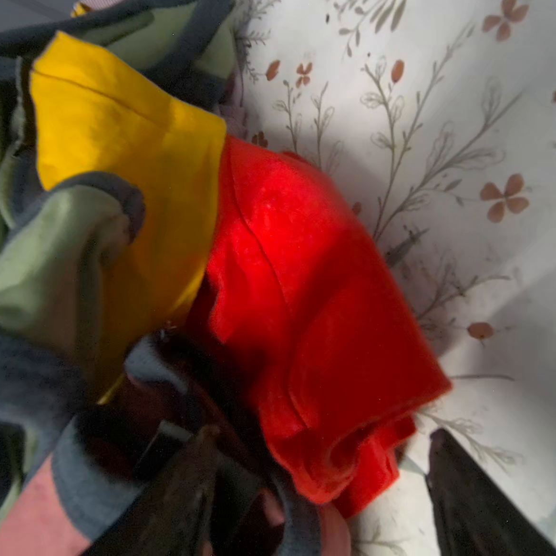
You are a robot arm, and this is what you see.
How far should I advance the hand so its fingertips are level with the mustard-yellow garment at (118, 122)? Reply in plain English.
The approach depth from the fingertips to the mustard-yellow garment at (118, 122) is about 7.0cm.
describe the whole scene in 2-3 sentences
Crumpled fabric in red, yellow, green, dark blue and pinkish tones is heaped on the left and middle of the view. It lies on a white surface printed with thin stems and brownish flowers. Two dark, blurry gripper fingers reach in from the bottom.
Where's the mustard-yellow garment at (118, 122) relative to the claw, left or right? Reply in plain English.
Compared with the jaws, the mustard-yellow garment at (118, 122) is off to the left.
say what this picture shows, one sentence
A close-up of a pile of colorful fabric items on a white floral-print sheet, with dark gripper fingers at the bottom edge.
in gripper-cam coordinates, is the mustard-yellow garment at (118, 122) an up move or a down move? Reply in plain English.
For pointing at the mustard-yellow garment at (118, 122), the required shift in the wrist image is up.
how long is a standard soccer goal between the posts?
About 7.32 m (8 yards)
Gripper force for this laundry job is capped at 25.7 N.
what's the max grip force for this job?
The grip force is capped at 25.7 N.
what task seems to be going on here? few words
Probably picking up or sorting clothes
